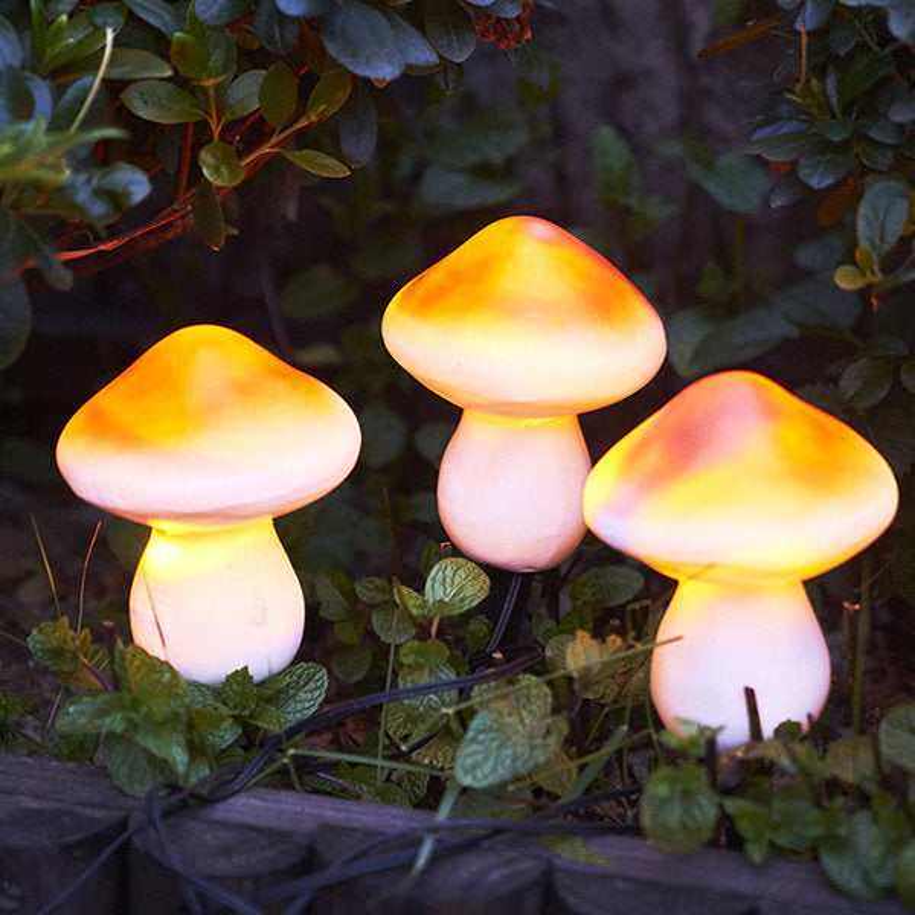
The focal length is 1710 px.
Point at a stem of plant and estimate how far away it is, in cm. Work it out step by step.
Position in the image: (860, 645)
Endpoints: (854, 734), (868, 552)
Apparent size = √((868 − 854)² + (734 − 552)²) = 183 px
Actual size ≈ 6.0 cm
Distance = focal length × actual size / apparent size = 1710 × 6.0 / 183 = 56.1 cm
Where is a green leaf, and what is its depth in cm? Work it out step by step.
Position in the image: (723, 337)
Endpoints: (670, 348), (795, 327)
Apparent size = √((795 − 670)² + (348 − 327)²) = 127 px
Actual size ≈ 5.6 cm
Distance = focal length × actual size / apparent size = 1710 × 5.6 / 127 = 75.4 cm
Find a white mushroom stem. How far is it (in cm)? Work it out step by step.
Position in the image: (738, 658)
Endpoints: (651, 665), (827, 651)
Apparent size = √((827 − 651)² + (665 − 651)²) = 177 px
Actual size ≈ 5.4 cm
Distance = focal length × actual size / apparent size = 1710 × 5.4 / 177 = 52.2 cm
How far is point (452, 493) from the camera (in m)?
0.595
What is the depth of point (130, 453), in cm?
53.1
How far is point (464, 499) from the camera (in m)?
0.591
